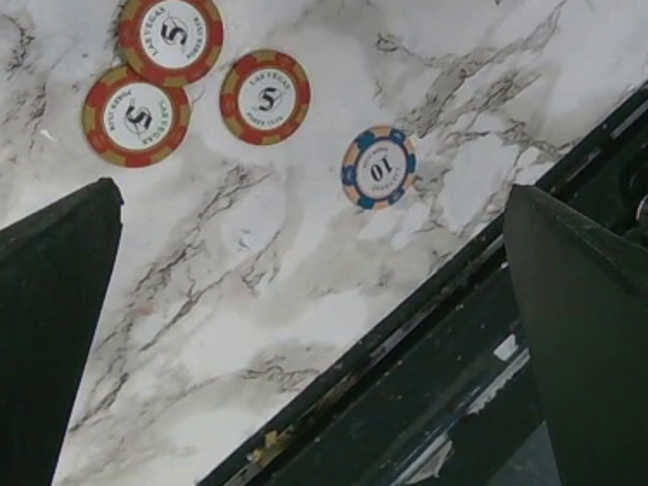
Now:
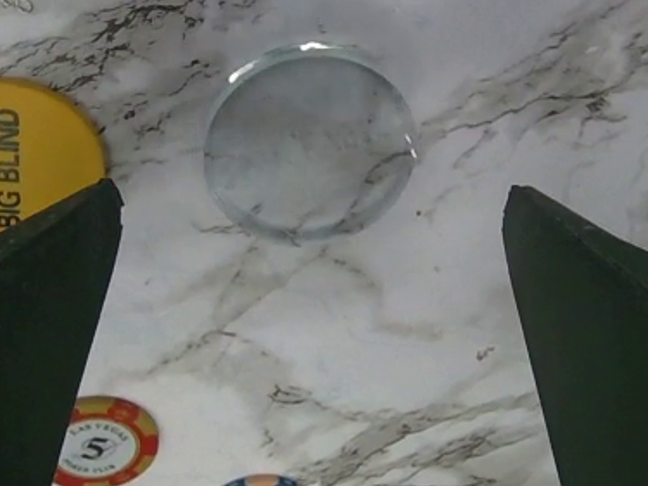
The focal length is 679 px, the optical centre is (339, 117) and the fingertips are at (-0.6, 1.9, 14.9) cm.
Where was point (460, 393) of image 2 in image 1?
[491, 36]
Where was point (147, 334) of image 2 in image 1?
out of view
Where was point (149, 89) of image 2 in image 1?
out of view
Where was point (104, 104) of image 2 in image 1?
out of view
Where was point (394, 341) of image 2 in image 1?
out of view
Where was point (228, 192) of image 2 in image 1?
out of view
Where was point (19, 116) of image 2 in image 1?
out of view
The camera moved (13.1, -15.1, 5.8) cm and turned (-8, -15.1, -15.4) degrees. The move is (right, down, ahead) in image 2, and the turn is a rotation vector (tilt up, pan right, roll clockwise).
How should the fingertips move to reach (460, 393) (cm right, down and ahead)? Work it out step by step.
Match in image 1: (491, 36)
Lens distortion: small
Corrected for the turn = (491, 36) rotated by (8, 15.1, 15.4) degrees = (733, 0)
Parallax in y = 0 − 393 = -393 px
Pixels from centre = 0 − 117 = -117 px
Depth = (focal length × move down − pixels from centre × move ahead) / parallax = (679 × (-15.1) − (-117) × 5.8) / (-393) = (-10252.9 − (-678.6)) / (-393) = -9574.3 / (-393) = 24.4 cm
Right of the camera = (x − centre x) × depth / focal length = (460 − 339) × 24.4 / 679 = 4.3 cm
Down from the camera = (y − centre y) × depth / focal length = (393 − 117) × 24.4 / 679 = 9.9 cm
From the fingertips = (right, down, depth) − fingertips = (4.3, 9.9, 24.4) − (-0.6, 1.9, 14.9) = (4.9, 8.0, 9.5) cm
Is that point where the fingertips would close? no
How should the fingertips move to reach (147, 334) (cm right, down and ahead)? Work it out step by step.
Match in image 1: out of view, so can't triangulate
Depth ≈ 20.5 cm
Right of the camera = (x − centre x) × depth / focal length = (147 − 339) × 20.5 / 679 = -5.8 cm
Down from the camera = (y − centre y) × depth / focal length = (334 − 117) × 20.5 / 679 = 6.6 cm
From the fingertips = (right, down, depth) − fingertips = (-5.8, 6.6, 20.5) − (-0.6, 1.9, 14.9) = (-5.2, 4.7, 5.6) cm
Is that point where the fingertips would close? no
